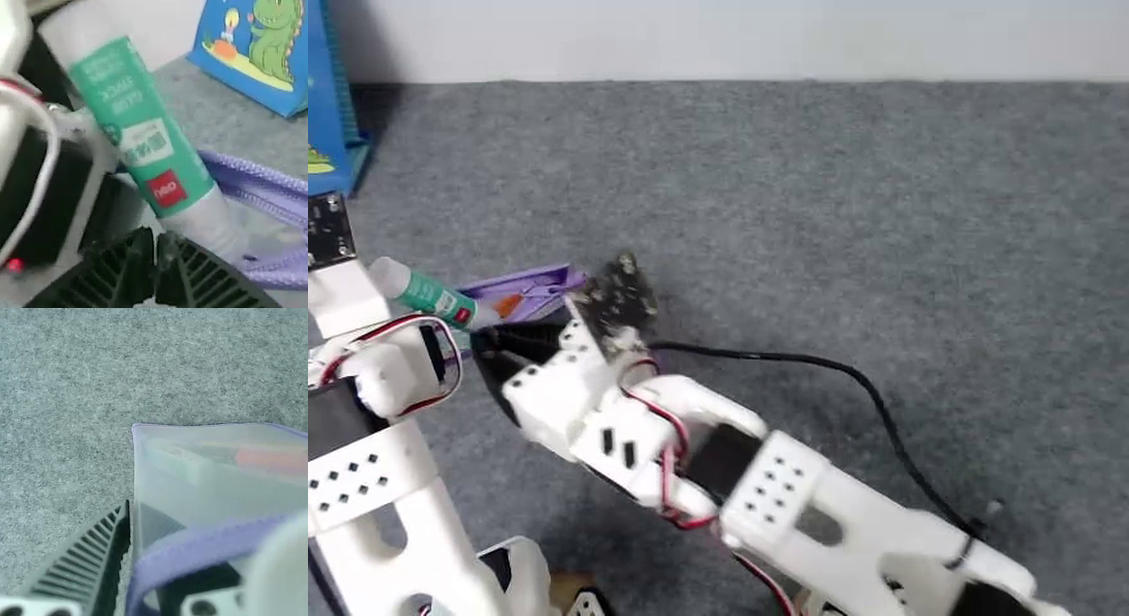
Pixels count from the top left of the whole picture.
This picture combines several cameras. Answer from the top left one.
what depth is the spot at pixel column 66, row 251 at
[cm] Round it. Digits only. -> 18
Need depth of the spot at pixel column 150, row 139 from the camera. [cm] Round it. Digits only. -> 18
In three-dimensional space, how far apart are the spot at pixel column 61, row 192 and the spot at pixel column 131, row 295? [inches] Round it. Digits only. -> 2
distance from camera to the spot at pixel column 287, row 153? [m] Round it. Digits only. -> 0.42
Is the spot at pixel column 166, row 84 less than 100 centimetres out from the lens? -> Yes
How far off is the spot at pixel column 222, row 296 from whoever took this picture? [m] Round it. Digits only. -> 0.10
